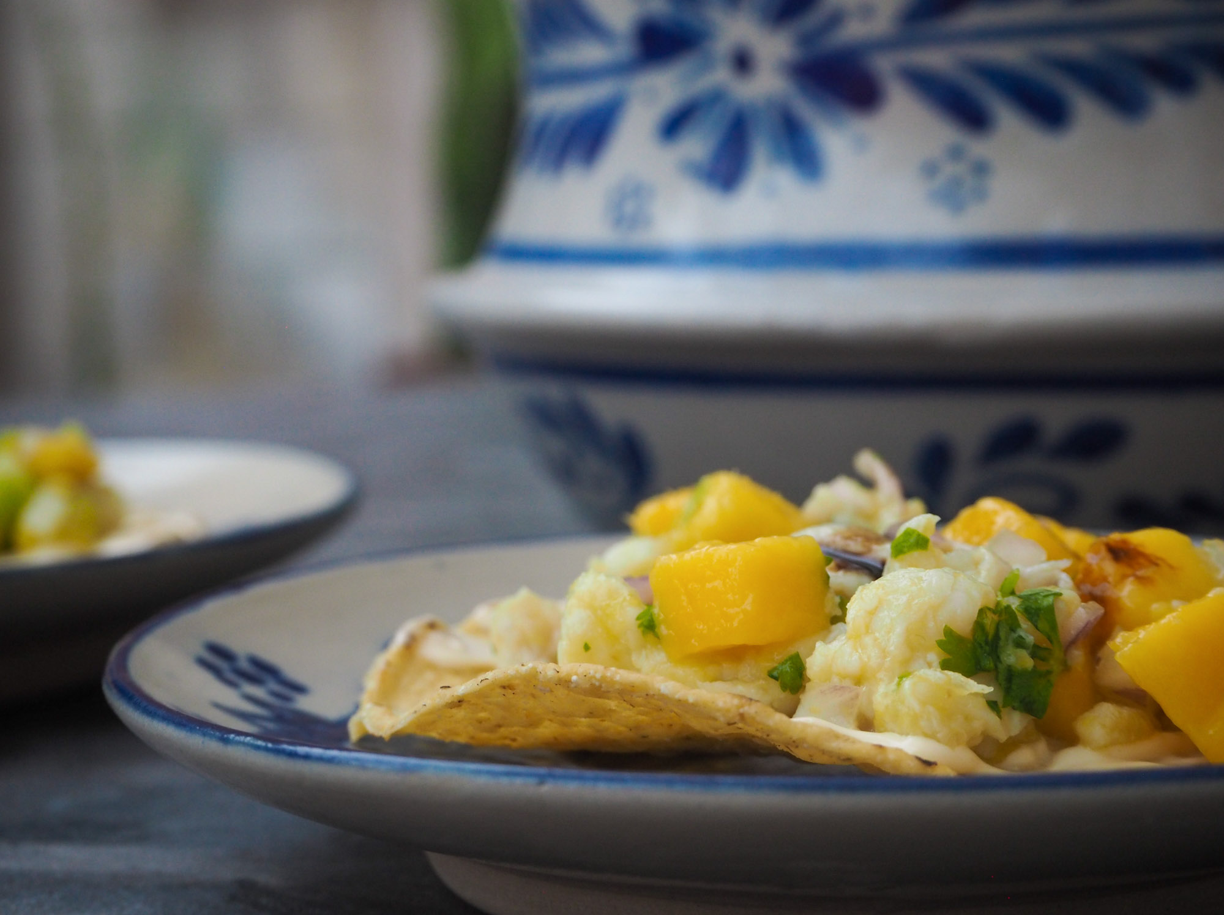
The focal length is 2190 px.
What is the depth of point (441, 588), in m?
0.358
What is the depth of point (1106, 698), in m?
0.267
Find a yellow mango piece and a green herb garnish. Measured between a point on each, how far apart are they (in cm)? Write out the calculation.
Yellow mango piece: at (739, 594), depth ≈ 26.5 cm
Green herb garnish: at (1012, 648), depth ≈ 25.9 cm
Offset across the image ≈ 3.2 cm
Depth offset = 26.5 − 25.9 = 0.6 cm
Total distance = √(offset across the image² + depth offset²) = √(3.2² + 0.6²) = 3.3 cm
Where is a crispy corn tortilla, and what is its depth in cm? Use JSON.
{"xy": [584, 711], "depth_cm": 26.4}
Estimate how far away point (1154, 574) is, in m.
0.270
